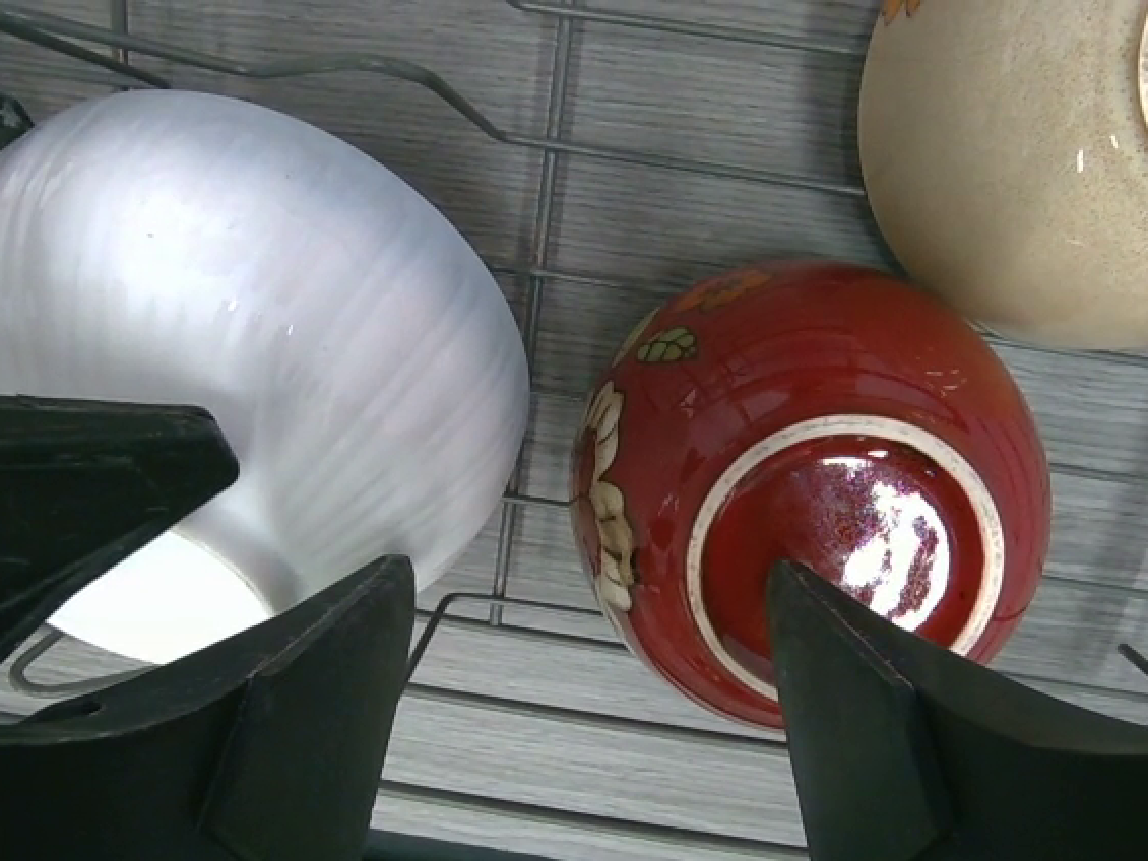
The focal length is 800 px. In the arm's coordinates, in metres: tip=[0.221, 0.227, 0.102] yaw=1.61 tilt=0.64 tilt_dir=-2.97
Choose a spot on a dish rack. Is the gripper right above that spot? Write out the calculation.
Dish rack: at (551, 224)
Going straight down, the gripper lands at: (591, 558)
Error right in the image ~ -0.019 m
Error up in the image ~ 0.071 m
Image right, in the arm's axes = (cos(yaw), sin(yaw)) = (cos(1.61), sin(1.61)) = (-0.039, 0.999)
Image up, in the arm's axes = (-sin(yaw), cos(yaw)) = (-0.999, -0.039)
Move = error right * image right + error up * image up = -0.019 * (-0.039, 0.999) + 0.071 * (-0.999, -0.039) = (-0.070, -0.022) m
New position = tip + move = (0.221, 0.227) + (-0.070, -0.022) = (0.151, 0.205) m
Distance to move = sqrt((-0.070)**2 + (-0.022)**2) = 0.073 m
Lined up (within 0.02 m)? 0.073 >= 0.02, so no
